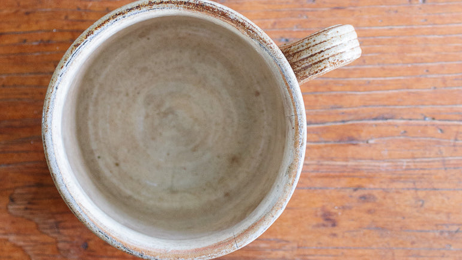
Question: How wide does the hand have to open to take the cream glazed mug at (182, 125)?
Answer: Roughly 0.100m

